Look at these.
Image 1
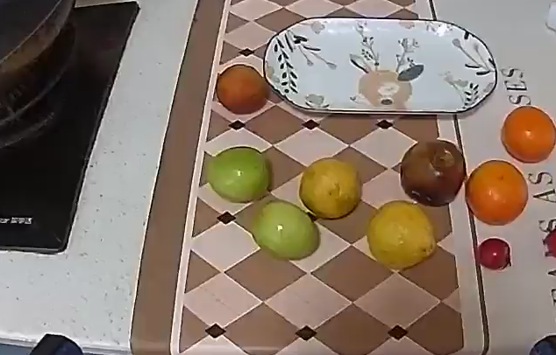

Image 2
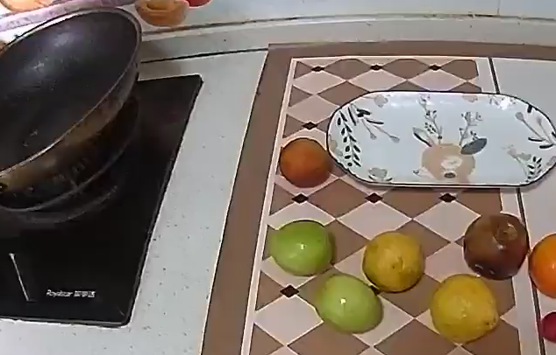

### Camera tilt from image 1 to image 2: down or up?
up

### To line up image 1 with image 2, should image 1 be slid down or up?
down

